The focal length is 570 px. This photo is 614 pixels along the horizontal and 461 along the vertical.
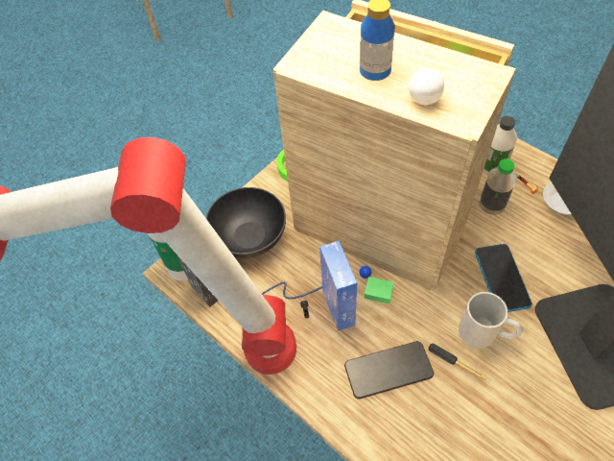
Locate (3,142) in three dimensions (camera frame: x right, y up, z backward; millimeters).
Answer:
(-1320, 382, -2460)

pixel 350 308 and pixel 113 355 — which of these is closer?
pixel 350 308

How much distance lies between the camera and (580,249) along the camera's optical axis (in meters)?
1.17

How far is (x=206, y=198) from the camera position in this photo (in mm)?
2231

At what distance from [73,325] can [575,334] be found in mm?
1594

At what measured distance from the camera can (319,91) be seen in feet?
2.79

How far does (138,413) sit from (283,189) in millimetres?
948

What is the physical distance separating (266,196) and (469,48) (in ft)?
1.70

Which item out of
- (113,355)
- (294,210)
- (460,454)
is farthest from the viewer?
(113,355)

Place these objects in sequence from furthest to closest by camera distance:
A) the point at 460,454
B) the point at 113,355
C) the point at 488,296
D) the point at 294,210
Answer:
the point at 113,355 → the point at 294,210 → the point at 488,296 → the point at 460,454

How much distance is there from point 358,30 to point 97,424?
57.41 inches

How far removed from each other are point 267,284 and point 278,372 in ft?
0.62

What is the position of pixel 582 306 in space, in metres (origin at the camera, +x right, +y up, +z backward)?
(0.531, -0.147, -1.089)

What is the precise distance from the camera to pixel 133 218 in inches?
25.15

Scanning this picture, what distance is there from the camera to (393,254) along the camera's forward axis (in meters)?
1.10

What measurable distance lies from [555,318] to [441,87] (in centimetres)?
55.2

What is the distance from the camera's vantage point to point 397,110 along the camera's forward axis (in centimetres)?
81.0

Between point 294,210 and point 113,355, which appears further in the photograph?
point 113,355

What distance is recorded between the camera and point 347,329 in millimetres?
1100

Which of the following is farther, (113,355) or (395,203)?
(113,355)

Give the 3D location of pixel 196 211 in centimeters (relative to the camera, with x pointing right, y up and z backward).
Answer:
(-13.8, 2.3, -70.4)

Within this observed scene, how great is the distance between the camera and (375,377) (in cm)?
103.7

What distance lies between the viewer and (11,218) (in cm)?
68.6
